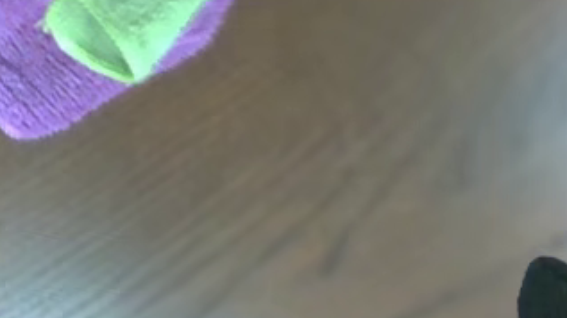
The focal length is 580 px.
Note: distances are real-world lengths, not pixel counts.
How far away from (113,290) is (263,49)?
0.13 m

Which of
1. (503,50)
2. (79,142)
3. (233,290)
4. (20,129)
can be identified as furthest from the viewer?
(503,50)

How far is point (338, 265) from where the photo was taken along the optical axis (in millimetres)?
282

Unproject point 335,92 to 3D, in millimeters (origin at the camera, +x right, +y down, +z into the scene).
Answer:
(24, -32, 272)

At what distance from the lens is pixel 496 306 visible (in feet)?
1.00

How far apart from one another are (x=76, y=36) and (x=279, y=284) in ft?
0.48

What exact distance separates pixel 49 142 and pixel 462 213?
197 mm

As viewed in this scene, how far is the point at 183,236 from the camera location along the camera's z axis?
26.1 centimetres

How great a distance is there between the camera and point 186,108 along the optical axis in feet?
0.83

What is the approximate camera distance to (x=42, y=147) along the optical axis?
0.24m

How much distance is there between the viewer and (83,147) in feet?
0.80

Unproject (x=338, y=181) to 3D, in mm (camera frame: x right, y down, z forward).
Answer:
(25, 10, 277)

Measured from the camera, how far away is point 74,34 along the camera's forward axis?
194 mm

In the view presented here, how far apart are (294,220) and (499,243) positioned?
106 mm

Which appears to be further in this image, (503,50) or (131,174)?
(503,50)

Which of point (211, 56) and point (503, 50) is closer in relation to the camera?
point (211, 56)

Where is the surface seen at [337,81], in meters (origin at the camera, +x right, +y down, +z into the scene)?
(0.024, -0.036, 0.271)

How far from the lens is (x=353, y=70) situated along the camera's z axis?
272 mm

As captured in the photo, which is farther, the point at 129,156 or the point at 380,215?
the point at 380,215

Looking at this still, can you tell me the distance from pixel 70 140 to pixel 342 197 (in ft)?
0.41

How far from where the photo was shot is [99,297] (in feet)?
0.84

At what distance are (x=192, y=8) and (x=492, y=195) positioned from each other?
182 millimetres

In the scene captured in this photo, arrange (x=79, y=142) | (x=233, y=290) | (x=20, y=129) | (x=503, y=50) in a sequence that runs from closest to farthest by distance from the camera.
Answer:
(x=20, y=129), (x=79, y=142), (x=233, y=290), (x=503, y=50)
